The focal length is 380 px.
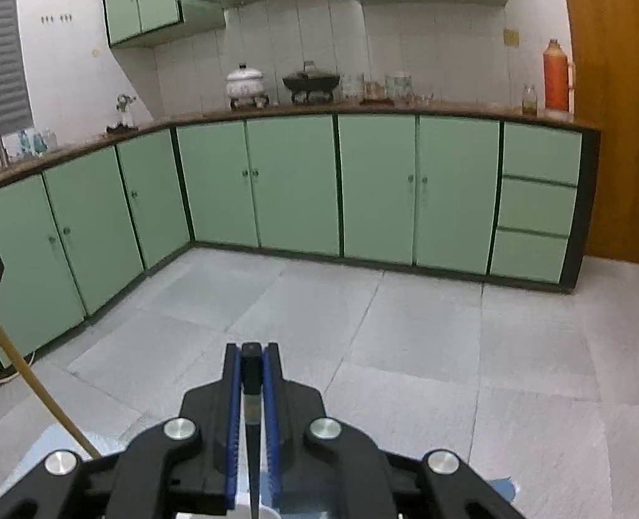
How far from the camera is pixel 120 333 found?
1478 millimetres

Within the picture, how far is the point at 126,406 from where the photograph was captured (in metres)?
1.099

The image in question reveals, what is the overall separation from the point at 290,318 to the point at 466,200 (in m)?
0.920

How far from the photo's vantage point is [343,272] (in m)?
1.896

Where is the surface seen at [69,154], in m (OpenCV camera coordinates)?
(-1.046, -0.463, 1.326)

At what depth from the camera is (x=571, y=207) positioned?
1.397m

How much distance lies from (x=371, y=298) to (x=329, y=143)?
0.726 meters

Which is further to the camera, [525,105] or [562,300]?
[562,300]

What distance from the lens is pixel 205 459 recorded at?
6.8 cm

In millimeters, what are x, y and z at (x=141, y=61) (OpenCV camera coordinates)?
(-1201, -1428, 2216)

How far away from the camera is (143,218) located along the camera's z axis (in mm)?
1825

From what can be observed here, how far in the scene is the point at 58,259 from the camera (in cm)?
132.2

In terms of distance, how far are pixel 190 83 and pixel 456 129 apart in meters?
1.843

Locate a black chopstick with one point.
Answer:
(253, 470)

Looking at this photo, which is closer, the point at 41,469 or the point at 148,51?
the point at 41,469

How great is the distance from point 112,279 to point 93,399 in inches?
27.59

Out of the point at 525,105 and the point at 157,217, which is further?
the point at 157,217

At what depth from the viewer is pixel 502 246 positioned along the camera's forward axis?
5.279 ft
